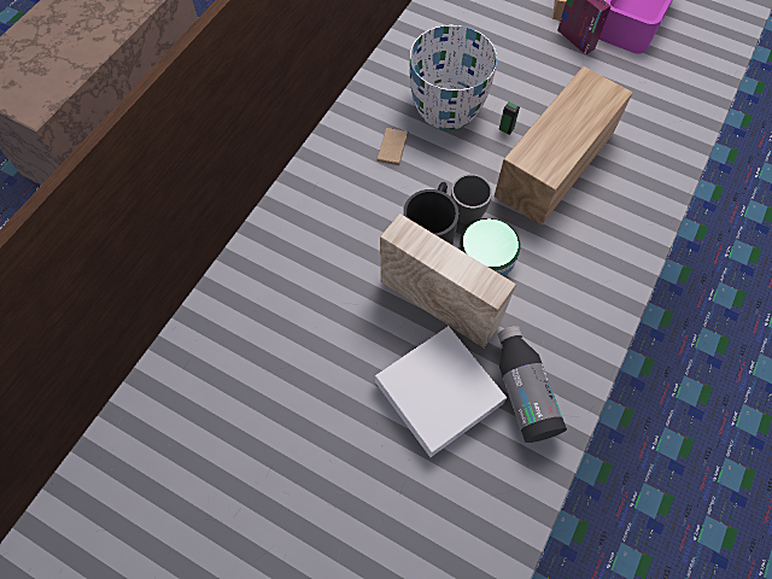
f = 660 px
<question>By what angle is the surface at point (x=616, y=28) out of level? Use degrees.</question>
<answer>90 degrees.</answer>
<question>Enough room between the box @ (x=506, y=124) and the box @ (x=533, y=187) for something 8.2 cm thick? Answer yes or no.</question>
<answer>No.</answer>
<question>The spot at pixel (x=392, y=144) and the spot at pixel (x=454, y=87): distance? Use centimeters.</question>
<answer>15.8 cm.</answer>
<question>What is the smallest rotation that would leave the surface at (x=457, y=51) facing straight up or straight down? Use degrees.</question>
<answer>84 degrees.</answer>
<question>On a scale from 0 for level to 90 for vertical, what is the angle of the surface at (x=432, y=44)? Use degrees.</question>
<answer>88 degrees.</answer>
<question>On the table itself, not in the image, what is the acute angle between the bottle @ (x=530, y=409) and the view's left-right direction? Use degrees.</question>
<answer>76 degrees.</answer>
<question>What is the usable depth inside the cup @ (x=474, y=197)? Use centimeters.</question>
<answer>5.5 cm.</answer>
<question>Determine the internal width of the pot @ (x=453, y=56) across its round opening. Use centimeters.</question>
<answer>12.7 cm.</answer>
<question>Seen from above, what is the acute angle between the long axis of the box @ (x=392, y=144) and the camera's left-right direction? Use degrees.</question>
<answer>77 degrees.</answer>
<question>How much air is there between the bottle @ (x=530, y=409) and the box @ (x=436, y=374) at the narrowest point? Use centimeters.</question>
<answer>0.5 cm.</answer>
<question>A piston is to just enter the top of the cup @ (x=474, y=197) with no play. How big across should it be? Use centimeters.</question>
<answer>5.3 cm.</answer>
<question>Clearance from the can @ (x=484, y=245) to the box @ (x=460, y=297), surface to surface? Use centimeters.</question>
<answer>4.1 cm.</answer>
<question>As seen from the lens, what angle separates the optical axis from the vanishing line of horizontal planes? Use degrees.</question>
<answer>64 degrees.</answer>
